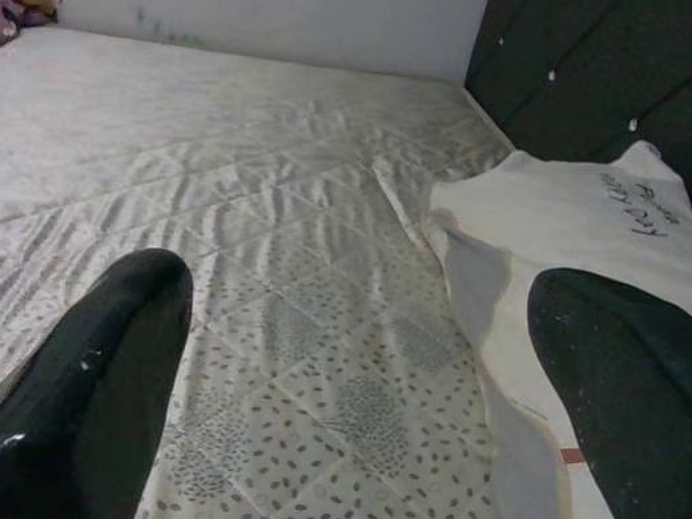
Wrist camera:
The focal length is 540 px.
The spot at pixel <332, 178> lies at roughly 0.915 m from the camera.
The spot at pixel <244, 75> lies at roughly 1.254 m from the camera.
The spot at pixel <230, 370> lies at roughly 0.538 m from the camera.
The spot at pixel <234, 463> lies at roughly 0.457 m from the camera.
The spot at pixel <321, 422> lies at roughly 0.510 m from the camera.
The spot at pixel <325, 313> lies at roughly 0.638 m from the camera.
